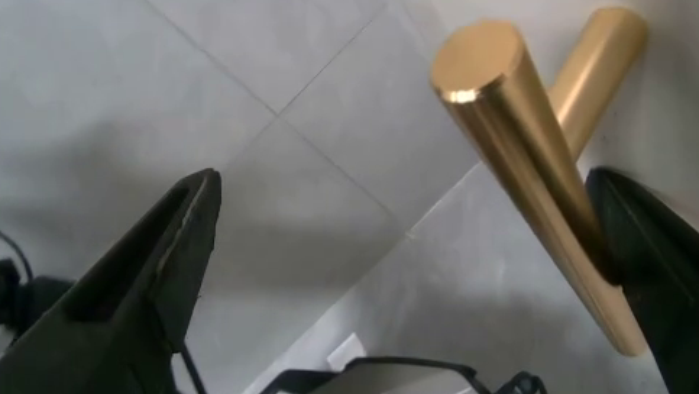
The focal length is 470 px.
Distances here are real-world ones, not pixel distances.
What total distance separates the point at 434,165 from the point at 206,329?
0.498 meters

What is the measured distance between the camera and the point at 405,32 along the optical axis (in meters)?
0.604

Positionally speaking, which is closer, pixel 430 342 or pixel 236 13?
pixel 236 13

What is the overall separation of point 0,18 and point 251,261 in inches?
18.18

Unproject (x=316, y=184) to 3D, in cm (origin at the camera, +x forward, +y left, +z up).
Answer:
(71.7, 5.0, 1.9)

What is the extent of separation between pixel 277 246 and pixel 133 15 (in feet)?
1.351

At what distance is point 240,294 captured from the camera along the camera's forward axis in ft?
2.695

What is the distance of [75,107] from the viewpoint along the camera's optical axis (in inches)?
20.44

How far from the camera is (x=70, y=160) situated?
1.831ft

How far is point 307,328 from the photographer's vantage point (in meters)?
0.952

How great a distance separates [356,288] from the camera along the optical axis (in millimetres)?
927

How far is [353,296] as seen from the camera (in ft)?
3.030

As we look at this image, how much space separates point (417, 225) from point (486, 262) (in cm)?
14.6

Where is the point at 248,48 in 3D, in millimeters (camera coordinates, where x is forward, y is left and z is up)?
(539, 115, 169)

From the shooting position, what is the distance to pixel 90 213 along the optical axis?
2.018ft

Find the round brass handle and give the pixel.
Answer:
(547, 181)

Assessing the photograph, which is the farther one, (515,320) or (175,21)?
(515,320)

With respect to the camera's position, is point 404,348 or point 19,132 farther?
point 404,348
